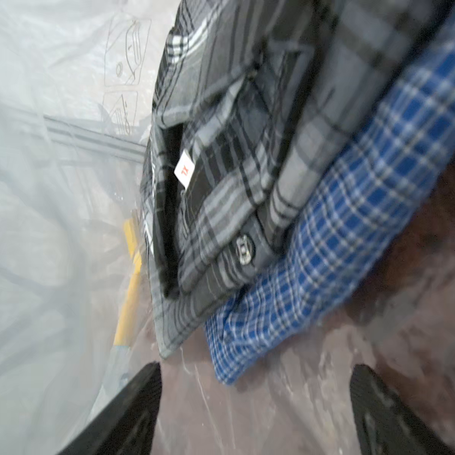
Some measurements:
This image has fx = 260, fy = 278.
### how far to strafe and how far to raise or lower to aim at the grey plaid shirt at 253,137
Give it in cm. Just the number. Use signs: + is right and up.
(-0.2, 7.2)

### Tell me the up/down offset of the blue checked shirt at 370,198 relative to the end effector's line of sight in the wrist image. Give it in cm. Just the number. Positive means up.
6.6

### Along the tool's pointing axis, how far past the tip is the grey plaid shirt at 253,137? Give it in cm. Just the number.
4.9

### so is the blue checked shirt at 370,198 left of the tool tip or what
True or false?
False

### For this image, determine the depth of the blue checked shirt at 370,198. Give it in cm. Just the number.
6.3

